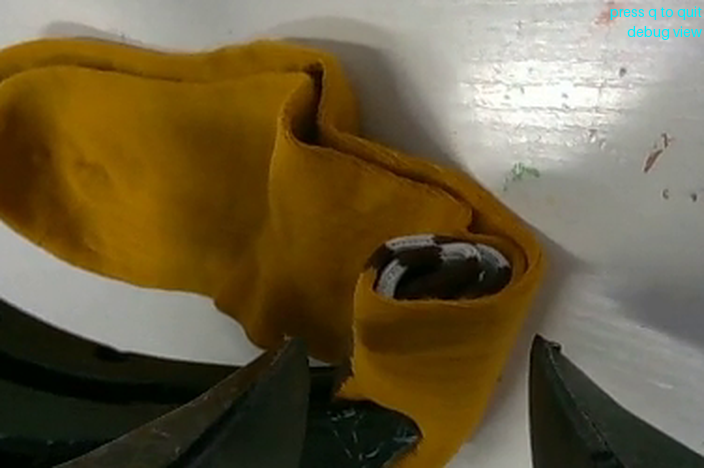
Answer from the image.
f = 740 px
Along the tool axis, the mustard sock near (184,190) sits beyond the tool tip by 8.1 centimeters.
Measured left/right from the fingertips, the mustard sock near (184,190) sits 7.5 centimeters left.
